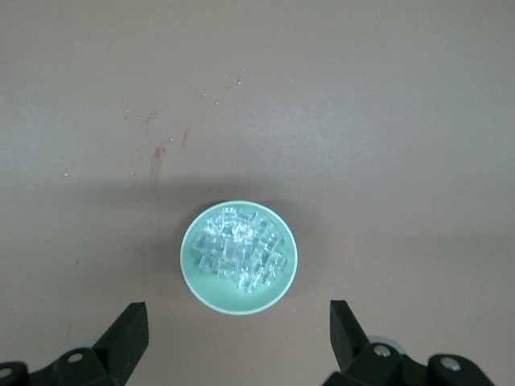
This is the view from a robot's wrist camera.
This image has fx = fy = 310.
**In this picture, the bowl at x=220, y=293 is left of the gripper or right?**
left

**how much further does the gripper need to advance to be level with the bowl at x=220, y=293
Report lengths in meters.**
0.216

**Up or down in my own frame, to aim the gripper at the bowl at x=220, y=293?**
down

